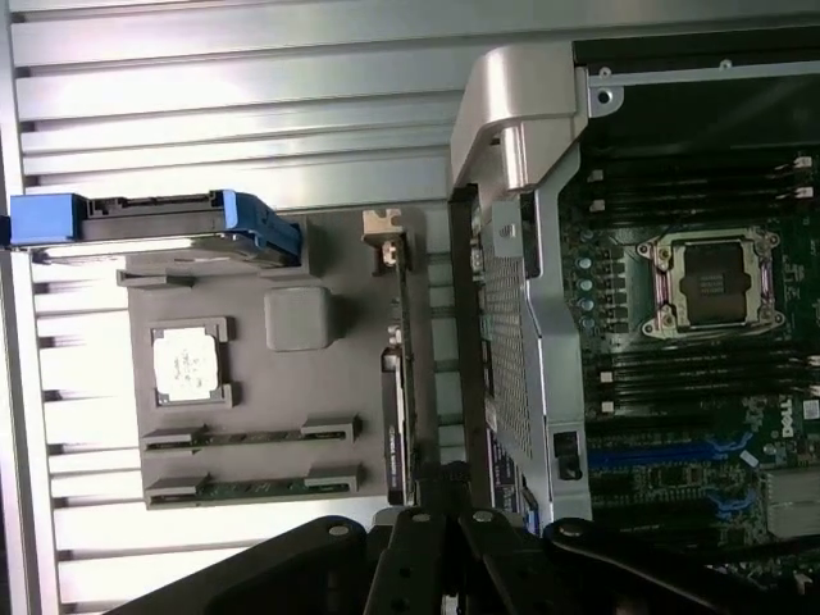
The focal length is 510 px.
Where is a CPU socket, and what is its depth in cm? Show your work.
Position in the image: (710, 274)
Endpoints: (653, 287), (771, 280)
Size in the image = √((771 − 653)² + (287 − 280)²) = 118 px
Actual size ≈ 8.4 cm
Depth = focal length × actual size / size in the image = 510 × 8.4 / 118 = 36.3 cm
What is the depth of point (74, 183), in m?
0.368
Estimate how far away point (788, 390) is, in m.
0.351
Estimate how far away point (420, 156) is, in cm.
37.1
